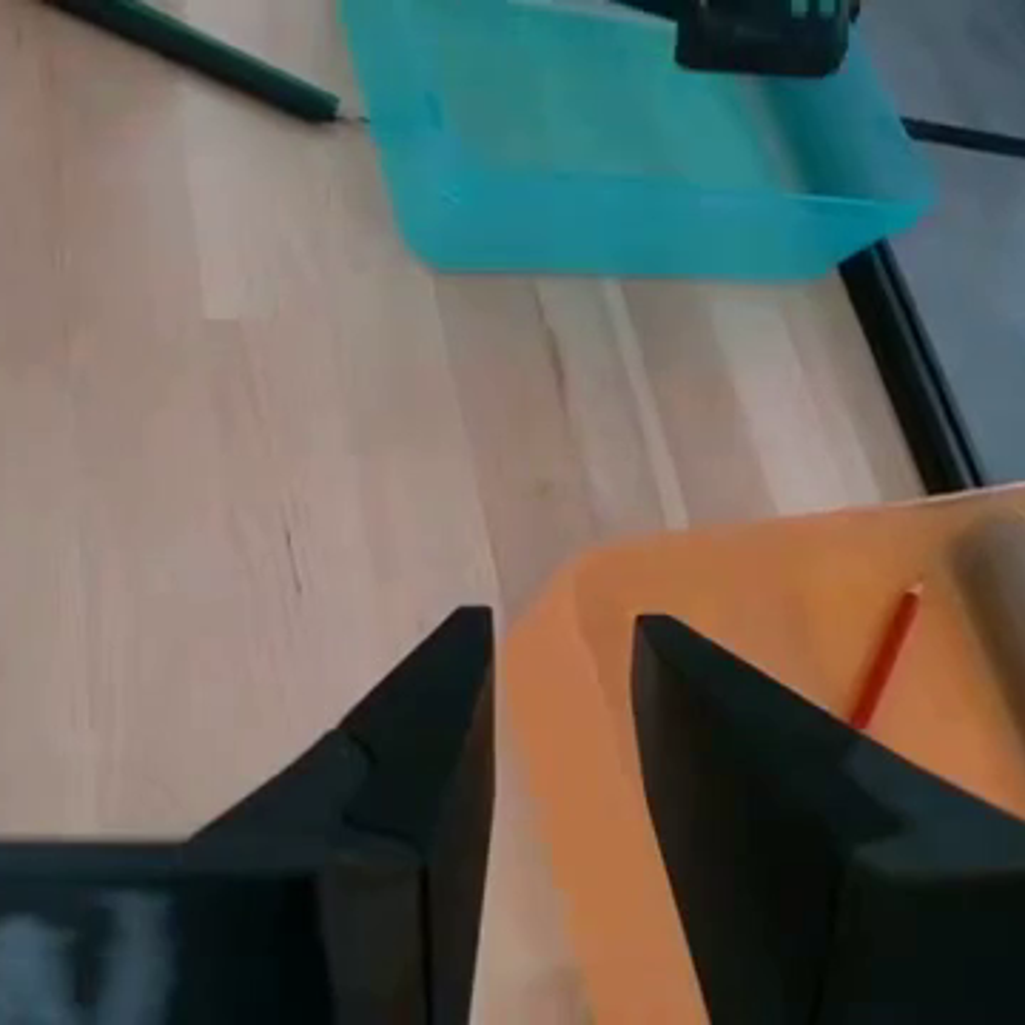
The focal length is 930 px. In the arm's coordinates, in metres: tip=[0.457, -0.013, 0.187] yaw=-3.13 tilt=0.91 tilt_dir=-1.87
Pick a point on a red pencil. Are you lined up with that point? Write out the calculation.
Red pencil: at (881, 664)
Going straight down, the gripper lands at: (257, 866)
Error right in the image ≈ 0.253 m
Error up in the image ≈ 0.092 m
Image right, in the arm's axes = (cos(yaw), sin(yaw)) = (cos(-3.13), sin(-3.13)) = (-1.000, -0.012)
Image up, in the arm's axes = (-sin(yaw), cos(yaw)) = (0.012, -1.000)
Move = error right × image right + error up × image up = 0.253 × (-1.000, -0.012) + 0.092 × (0.012, -1.000) = (-0.252, -0.095) m
New position = tip + move = (0.457, -0.013) + (-0.252, -0.095) = (0.205, -0.108) m
Length of the move = √((-0.252)² + (-0.095)²) = 0.269 m
Lined up (within 0.02 m)? 0.269 ≥ 0.02, so no
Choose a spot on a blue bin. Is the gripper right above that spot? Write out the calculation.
Blue bin: at (579, 183)
Going straight down, the gripper lands at: (257, 866)
Error right in the image ≈ 0.083 m
Error up in the image ≈ 0.240 m
Image right, in the arm's axes = (cos(yaw), sin(yaw)) = (cos(-3.13), sin(-3.13)) = (-1.000, -0.012)
Image up, in the arm's axes = (-sin(yaw), cos(yaw)) = (0.012, -1.000)
Move = error right × image right + error up × image up = 0.083 × (-1.000, -0.012) + 0.240 × (0.012, -1.000) = (-0.080, -0.241) m
New position = tip + move = (0.457, -0.013) + (-0.080, -0.241) = (0.377, -0.254) m
Length of the move = √((-0.080)² + (-0.241)²) = 0.254 m
Lined up (within 0.02 m)? 0.254 ≥ 0.02, so no
